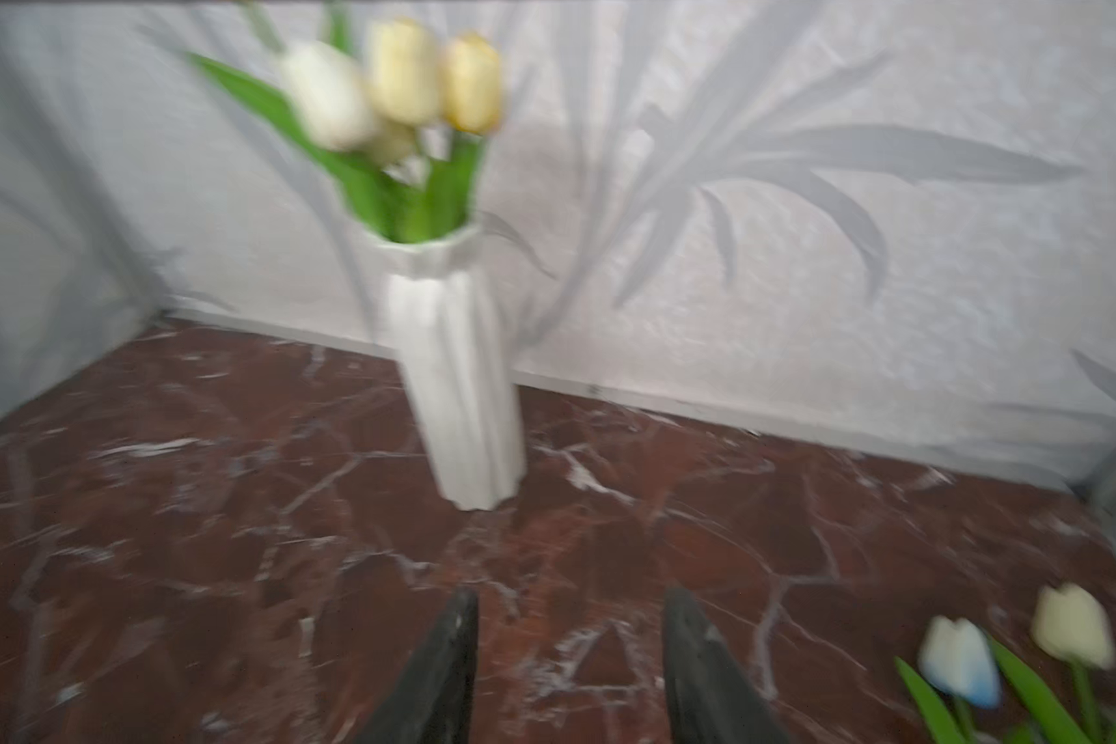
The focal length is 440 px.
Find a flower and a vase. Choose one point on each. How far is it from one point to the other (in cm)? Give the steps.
Flower: pixel (956, 658), depth ~ 27.5 cm
Vase: pixel (440, 308), depth ~ 27.9 cm
Gap in the image plane ~ 38.5 cm
Depth gap = 27.9 - 27.5 = 0.4 cm
Straight-line distance = sqrt(gap in the image plane**2 + depth gap**2) = sqrt(38.5**2 + 0.4**2) = 38.5 cm
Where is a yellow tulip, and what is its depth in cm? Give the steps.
Pixel: (470, 64)
Edge pixels: (443, 85), (501, 82)
Size in pixels = sqrt((501 - 443)**2 + (85 - 82)**2) = 58 px
Physical size ~ 3.0 cm
Distance from the camera = focal length * physical size / size in pixels = 440 * 3.0 / 58 = 22.8 cm
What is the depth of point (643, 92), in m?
0.358
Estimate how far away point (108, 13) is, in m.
0.447
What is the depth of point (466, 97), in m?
0.233
